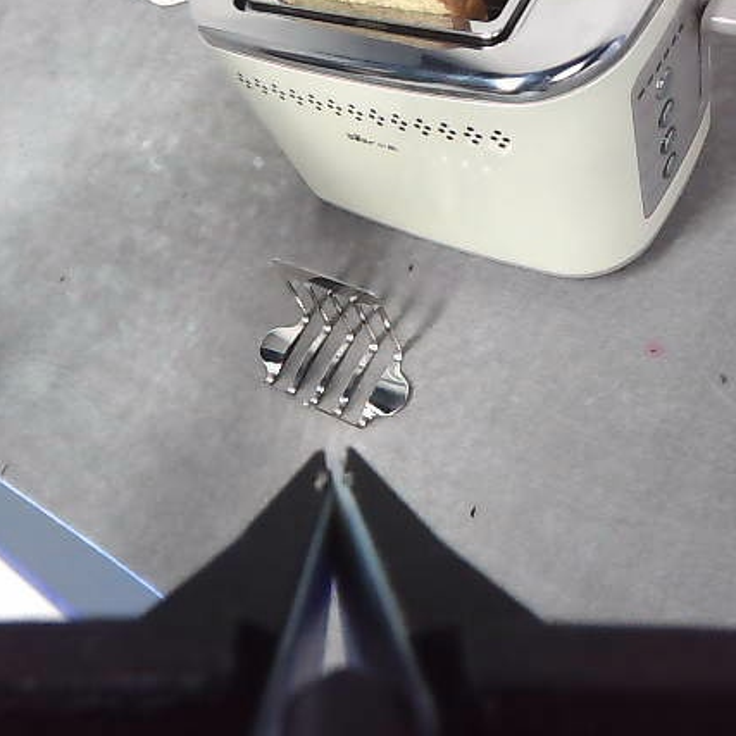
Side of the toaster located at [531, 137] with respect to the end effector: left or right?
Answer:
right
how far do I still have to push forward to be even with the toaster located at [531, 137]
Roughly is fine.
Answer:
24 centimetres
